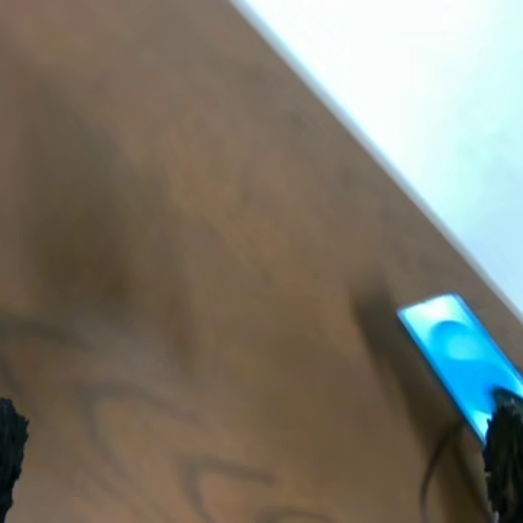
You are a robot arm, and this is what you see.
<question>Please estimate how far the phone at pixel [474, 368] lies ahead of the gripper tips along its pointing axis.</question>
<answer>About 27.6 centimetres</answer>
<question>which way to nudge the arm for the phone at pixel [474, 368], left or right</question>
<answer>Right</answer>
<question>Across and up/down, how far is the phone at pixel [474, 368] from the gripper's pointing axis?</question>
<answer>Right 19.9 centimetres, down 20.7 centimetres</answer>
